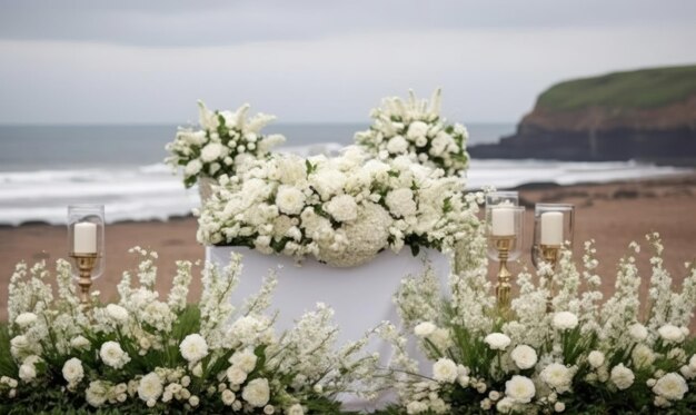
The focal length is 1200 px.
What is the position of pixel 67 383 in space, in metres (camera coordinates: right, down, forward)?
(-1.14, 0.71, 4.87)

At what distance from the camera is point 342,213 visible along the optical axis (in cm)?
515

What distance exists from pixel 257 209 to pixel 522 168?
2157 cm

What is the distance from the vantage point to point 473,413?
15.8 feet

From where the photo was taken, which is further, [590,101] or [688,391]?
[590,101]

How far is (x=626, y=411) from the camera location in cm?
486

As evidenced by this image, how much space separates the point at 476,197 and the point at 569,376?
1.26 metres

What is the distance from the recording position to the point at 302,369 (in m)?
4.78

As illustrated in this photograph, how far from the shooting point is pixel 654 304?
17.2 feet

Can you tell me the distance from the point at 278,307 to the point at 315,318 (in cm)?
66

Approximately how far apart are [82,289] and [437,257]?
170 centimetres

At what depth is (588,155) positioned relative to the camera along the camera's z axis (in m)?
26.9

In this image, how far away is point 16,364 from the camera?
16.3 ft

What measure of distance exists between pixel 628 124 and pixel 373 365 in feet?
72.0

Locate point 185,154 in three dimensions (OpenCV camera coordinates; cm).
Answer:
(-98, -32, 723)

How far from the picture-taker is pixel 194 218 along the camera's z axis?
20.8m

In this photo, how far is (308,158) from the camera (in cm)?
551

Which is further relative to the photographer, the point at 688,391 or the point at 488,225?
the point at 488,225

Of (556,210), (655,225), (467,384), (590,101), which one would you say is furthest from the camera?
(590,101)

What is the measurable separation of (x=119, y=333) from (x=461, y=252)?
1.77m

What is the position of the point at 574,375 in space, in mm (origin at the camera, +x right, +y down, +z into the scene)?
(910, 675, 4824)

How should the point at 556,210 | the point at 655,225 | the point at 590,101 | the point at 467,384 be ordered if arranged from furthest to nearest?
the point at 590,101
the point at 655,225
the point at 556,210
the point at 467,384

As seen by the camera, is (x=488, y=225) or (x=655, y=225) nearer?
(x=488, y=225)
